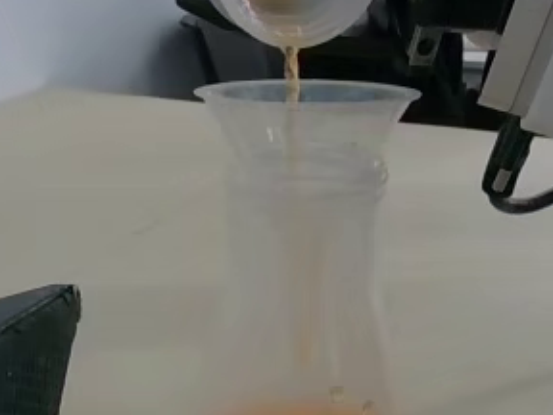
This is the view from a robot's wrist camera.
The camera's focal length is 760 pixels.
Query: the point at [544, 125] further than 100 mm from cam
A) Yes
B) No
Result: A)
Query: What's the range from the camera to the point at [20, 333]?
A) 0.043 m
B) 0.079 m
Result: B)
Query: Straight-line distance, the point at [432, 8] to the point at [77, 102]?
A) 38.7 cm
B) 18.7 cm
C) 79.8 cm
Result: C)
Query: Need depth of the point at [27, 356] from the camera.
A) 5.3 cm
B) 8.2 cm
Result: B)
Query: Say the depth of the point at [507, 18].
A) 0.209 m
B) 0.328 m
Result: A)
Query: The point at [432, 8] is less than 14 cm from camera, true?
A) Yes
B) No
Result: B)
